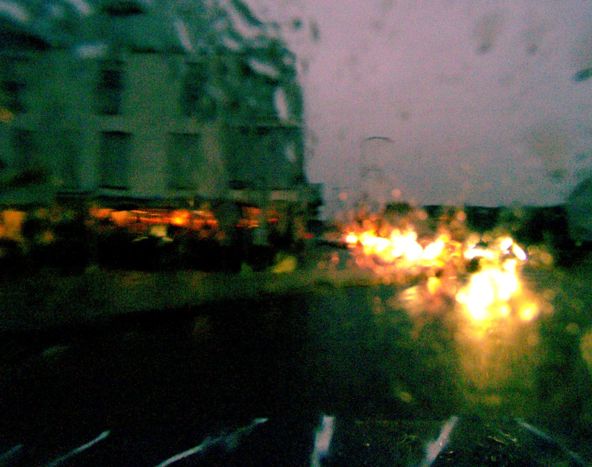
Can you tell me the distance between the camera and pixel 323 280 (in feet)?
37.8

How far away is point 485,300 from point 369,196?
18.5m

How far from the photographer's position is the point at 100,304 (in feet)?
27.5

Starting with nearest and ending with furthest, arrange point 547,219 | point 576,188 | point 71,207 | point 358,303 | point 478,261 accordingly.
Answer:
point 358,303 < point 478,261 < point 71,207 < point 576,188 < point 547,219

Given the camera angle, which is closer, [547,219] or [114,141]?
[114,141]

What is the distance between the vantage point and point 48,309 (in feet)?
26.1

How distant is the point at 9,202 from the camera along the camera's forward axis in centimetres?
1676

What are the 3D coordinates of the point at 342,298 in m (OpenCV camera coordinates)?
(1.20, 1.60, 9.08)

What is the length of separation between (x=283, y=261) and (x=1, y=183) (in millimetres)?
12628

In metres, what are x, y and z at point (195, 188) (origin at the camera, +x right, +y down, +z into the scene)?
(-4.24, -1.95, 16.57)

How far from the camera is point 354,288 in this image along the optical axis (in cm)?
1056

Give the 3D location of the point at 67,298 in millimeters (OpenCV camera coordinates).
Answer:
(-5083, 1460, 8946)

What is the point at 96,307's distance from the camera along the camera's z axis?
8030 mm

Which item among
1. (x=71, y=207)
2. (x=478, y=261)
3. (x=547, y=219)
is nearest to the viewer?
(x=478, y=261)

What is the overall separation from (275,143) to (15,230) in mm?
14406

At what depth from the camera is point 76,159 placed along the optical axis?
1670 centimetres

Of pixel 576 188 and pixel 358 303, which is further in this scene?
pixel 576 188

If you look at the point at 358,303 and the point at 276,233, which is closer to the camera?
the point at 358,303

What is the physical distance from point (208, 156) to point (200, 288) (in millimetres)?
8157

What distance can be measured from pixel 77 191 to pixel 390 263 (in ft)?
47.9

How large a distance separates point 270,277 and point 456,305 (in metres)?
6.12

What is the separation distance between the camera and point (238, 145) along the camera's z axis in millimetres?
16088

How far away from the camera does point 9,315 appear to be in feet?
25.0
